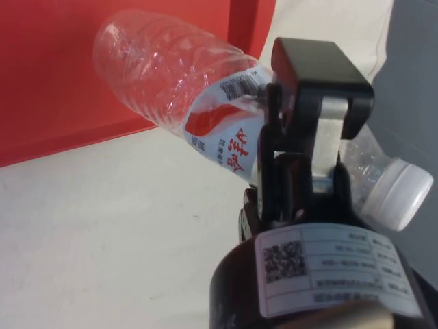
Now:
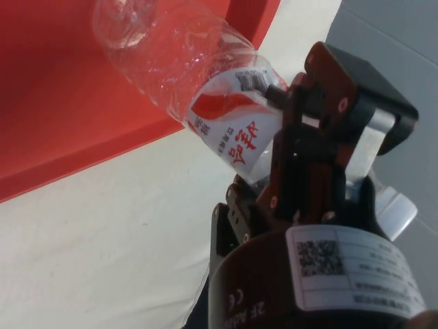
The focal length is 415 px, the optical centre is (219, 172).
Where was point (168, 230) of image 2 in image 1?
[228, 237]
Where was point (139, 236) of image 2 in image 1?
[192, 236]
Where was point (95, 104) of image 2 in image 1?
[105, 93]
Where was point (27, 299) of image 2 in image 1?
[82, 275]
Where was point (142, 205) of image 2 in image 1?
[187, 203]
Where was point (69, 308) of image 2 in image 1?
[130, 297]
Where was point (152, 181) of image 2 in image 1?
[192, 179]
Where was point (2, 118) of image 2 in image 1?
[21, 98]
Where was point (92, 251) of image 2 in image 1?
[141, 240]
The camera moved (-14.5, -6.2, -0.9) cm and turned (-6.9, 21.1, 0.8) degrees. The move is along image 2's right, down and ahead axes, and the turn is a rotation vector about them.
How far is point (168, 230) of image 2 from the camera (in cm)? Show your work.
Same point in image 1: (228, 237)
Lens distortion: small
With the camera's turn undone = (228, 237) rotated by (6.9, -21.1, -0.8) degrees = (70, 189)
Disparity in x = 70 - 168 = -98 px
Pixels from centre = 70 - 219 = -149 px
Depth = (focal length * move right - pixels from centre * move ahead) / disparity = (415 * (-14.5) - (-149) * (-0.9)) / (-98) = (-6017.5 - 134.1) / (-98) = -6151.6 / (-98) = 62.8 cm
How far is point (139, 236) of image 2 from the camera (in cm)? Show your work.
Same point in image 1: (192, 236)
Lens distortion: small
With the camera's turn undone = (192, 236) rotated by (6.9, -21.1, -0.8) degrees = (29, 190)
Disparity in x = 29 - 139 = -110 px
Pixels from centre = 29 - 219 = -190 px
Depth = (focal length * move right - pixels from centre * move ahead) / disparity = (415 * (-14.5) - (-190) * (-0.9)) / (-110) = (-6017.5 - 171) / (-110) = -6188.5 / (-110) = 56.3 cm
